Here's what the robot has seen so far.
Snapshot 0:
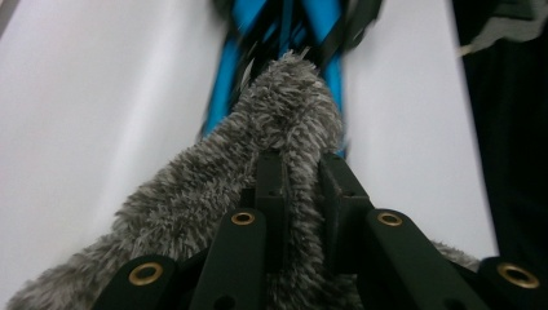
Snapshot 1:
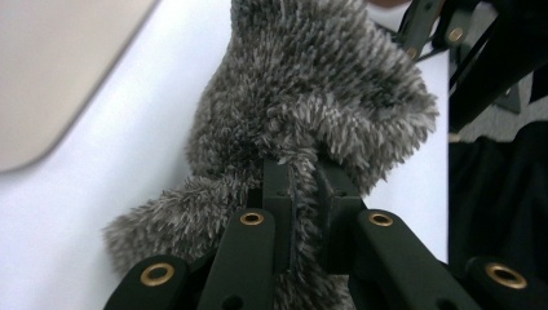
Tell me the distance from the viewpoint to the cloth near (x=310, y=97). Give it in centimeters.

approx. 9.4 cm

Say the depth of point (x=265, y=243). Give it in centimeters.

approx. 6.2 cm

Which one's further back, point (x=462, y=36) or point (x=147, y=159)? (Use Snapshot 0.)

point (x=462, y=36)

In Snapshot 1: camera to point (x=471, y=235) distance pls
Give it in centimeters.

approx. 27.3 cm

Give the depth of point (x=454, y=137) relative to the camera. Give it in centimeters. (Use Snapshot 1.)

approx. 38.0 cm

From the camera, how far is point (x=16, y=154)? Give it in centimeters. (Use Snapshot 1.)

approx. 16.8 cm

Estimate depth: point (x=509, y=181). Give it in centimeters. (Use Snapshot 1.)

approx. 30.1 cm

